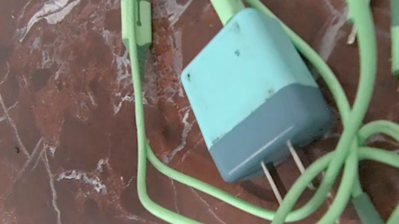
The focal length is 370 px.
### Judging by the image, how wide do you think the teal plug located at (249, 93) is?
4.4 centimetres

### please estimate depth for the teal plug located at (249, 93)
12.7 centimetres

